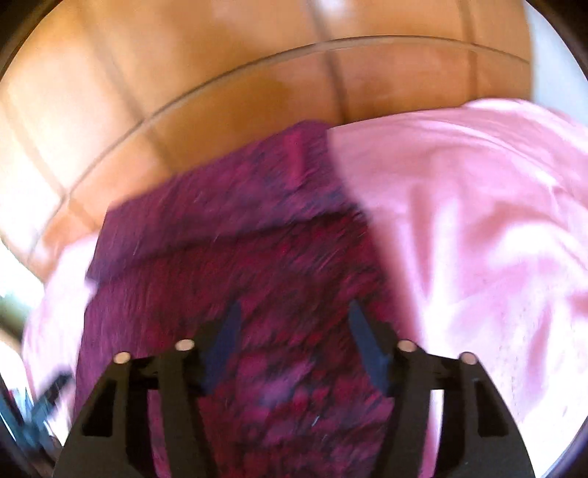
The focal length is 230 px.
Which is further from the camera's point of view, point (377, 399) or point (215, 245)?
point (215, 245)

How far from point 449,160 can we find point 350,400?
263 millimetres

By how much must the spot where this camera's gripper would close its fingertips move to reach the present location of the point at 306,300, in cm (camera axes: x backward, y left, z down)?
(-2.4, -0.7, 0.2)

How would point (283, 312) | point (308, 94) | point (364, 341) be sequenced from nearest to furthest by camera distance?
point (364, 341), point (283, 312), point (308, 94)

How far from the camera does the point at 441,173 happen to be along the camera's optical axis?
20.2cm

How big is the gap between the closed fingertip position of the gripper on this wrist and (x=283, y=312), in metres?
0.028

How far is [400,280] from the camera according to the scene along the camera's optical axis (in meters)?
0.146

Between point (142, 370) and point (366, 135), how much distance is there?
37.2cm

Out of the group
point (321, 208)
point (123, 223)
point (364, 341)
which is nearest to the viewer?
point (364, 341)

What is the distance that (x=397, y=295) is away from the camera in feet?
0.460

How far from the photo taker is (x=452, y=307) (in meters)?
0.120

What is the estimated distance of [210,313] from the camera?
0.168 metres

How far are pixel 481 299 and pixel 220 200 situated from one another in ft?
0.778

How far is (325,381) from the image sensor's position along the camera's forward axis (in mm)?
118

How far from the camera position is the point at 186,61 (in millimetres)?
278

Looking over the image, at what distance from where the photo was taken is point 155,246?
0.221 m

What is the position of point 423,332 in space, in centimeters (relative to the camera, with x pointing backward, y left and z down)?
(-12.0, -8.1, 5.6)

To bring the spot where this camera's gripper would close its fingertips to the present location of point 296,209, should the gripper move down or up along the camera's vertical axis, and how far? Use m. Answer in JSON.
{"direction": "up", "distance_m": 0.066}

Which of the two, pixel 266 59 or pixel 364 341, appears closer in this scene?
pixel 364 341

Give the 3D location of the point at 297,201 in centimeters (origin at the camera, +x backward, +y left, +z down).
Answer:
(-19.6, -0.2, -3.7)

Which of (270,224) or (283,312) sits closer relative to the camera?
(283,312)

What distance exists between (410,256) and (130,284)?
294 millimetres

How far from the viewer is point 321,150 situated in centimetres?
22.0

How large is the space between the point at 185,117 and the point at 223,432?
1.595 feet

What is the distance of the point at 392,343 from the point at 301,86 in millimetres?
438

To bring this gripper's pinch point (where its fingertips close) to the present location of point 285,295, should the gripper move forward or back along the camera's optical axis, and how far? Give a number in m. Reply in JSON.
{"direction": "forward", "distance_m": 0.031}

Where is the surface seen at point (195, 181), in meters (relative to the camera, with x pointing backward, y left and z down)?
(-0.246, 0.118, -0.075)
